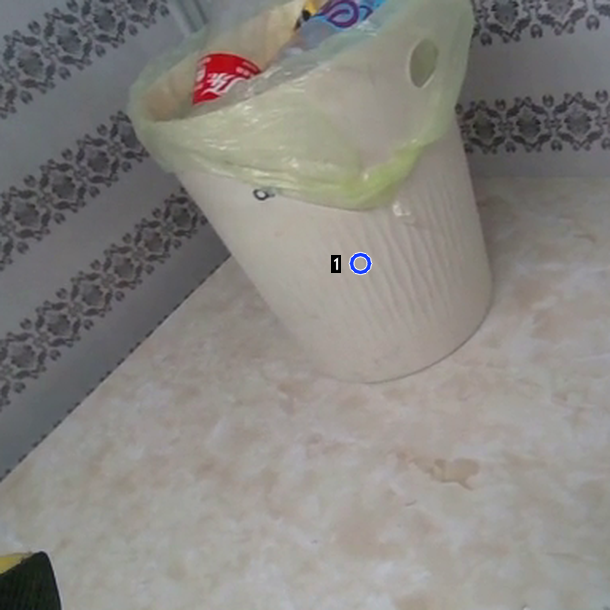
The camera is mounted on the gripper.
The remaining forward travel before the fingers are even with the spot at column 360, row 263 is 42.0 centimetres.
